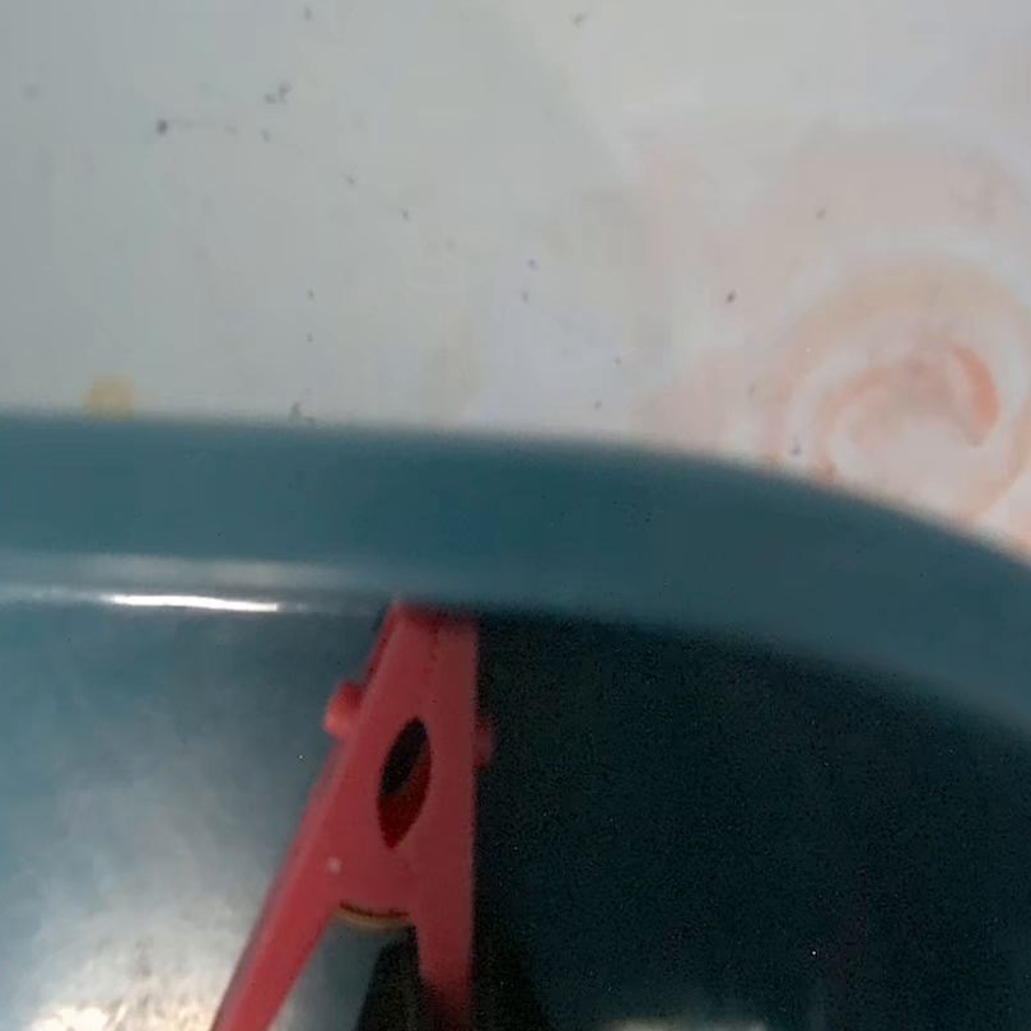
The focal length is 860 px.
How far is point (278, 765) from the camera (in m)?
0.099
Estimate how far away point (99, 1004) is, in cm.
10.2
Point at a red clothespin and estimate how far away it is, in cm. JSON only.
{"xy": [381, 854], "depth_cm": 9.1}
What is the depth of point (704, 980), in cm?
9.7
